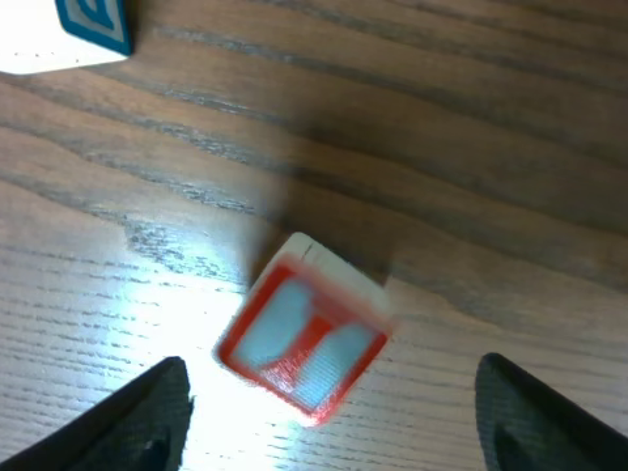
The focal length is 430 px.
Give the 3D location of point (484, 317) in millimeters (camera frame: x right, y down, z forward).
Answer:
(49, 24, 121)

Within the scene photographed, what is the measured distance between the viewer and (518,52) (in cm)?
10.5

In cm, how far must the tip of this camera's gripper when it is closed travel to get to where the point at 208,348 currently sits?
4.7

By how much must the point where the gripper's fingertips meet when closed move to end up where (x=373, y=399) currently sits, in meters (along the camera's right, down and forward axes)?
(0.016, 0.015, 0.034)

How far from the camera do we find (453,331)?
0.401 ft

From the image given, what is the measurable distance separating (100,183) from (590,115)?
0.132m

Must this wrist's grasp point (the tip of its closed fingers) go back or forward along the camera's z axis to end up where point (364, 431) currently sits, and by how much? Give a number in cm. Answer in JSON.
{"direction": "forward", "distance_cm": 3.6}

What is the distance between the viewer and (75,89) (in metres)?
0.113

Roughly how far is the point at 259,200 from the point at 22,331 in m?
0.083

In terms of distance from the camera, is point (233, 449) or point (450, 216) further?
point (233, 449)

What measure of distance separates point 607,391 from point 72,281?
0.162 meters

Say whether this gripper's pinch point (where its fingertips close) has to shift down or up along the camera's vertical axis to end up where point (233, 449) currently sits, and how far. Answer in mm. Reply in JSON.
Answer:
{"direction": "down", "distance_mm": 33}

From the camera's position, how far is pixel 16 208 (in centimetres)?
12.1

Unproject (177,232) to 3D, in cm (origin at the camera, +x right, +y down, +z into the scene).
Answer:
(-3.8, -0.1, 12.0)

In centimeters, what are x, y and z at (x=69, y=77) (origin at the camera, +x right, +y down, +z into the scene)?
(-6.4, -4.1, 11.2)

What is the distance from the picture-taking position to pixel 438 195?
11.4cm

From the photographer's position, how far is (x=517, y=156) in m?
0.110

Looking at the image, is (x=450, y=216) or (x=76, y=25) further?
(x=450, y=216)

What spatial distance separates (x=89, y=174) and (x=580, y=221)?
0.135m

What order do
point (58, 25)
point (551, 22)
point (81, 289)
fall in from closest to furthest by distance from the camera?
point (58, 25), point (551, 22), point (81, 289)

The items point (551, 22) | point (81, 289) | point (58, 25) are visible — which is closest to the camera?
point (58, 25)

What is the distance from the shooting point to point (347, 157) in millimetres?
113

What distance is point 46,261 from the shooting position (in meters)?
0.124

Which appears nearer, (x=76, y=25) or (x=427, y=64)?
(x=76, y=25)

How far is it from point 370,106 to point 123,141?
67mm

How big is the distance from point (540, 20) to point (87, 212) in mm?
130

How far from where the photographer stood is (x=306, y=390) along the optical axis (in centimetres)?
9.4
